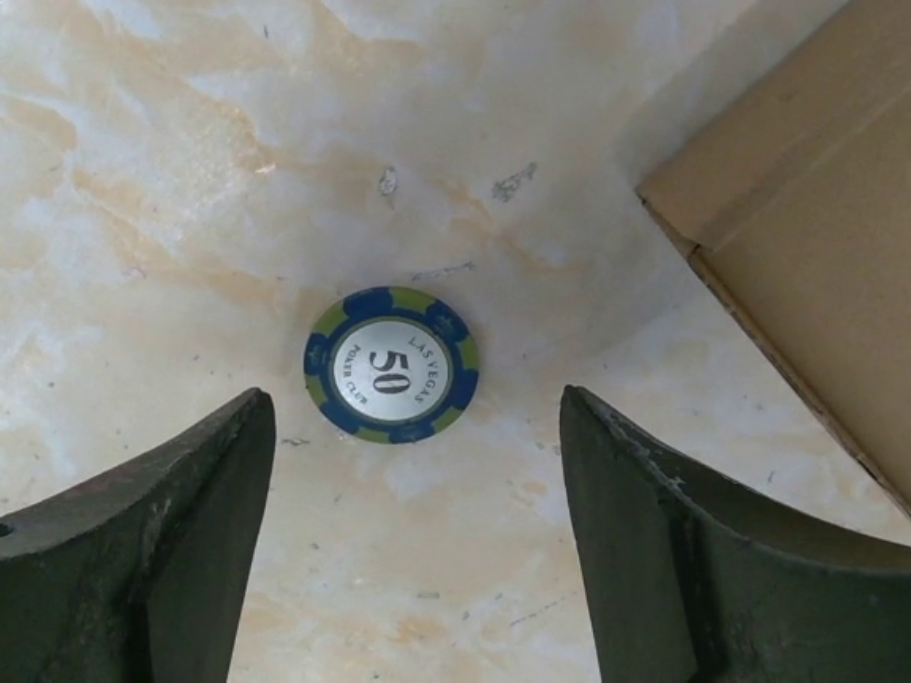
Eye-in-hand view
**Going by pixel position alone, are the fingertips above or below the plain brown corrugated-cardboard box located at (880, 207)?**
In the camera image, the fingertips are below the plain brown corrugated-cardboard box located at (880, 207).

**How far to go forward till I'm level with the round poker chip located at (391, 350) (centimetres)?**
Close to 1.1 centimetres.

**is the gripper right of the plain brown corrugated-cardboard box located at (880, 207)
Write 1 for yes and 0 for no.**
0

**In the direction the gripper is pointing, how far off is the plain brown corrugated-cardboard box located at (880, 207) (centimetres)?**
Approx. 2.7 centimetres.

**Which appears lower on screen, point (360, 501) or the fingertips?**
Point (360, 501) is lower in the picture.

